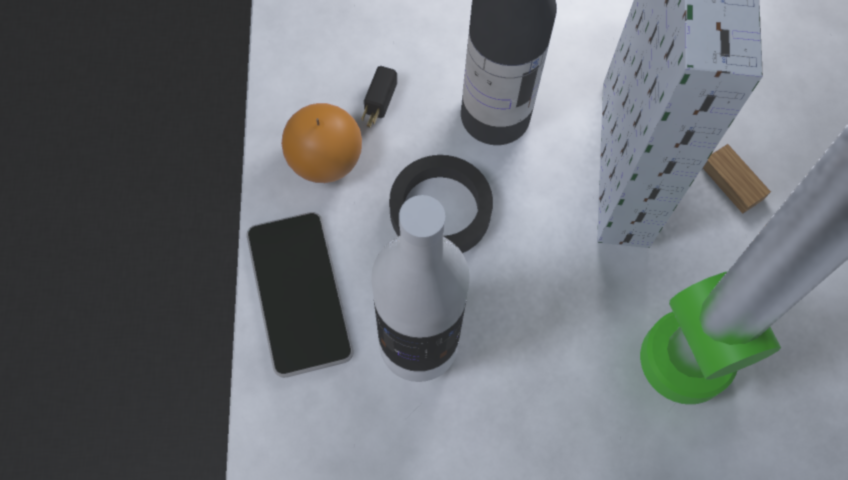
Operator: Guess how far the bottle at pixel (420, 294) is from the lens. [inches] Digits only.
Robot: 25.5
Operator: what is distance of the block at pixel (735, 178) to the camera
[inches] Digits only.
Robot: 35.8
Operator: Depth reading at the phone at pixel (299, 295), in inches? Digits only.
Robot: 34.1
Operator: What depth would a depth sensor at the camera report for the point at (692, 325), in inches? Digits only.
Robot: 28.8
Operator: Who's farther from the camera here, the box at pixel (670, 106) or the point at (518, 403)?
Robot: point at (518, 403)
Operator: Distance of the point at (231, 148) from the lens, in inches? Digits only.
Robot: 75.7
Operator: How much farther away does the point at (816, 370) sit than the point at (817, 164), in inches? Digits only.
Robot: 14.5
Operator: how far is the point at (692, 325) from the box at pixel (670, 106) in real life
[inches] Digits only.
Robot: 7.5
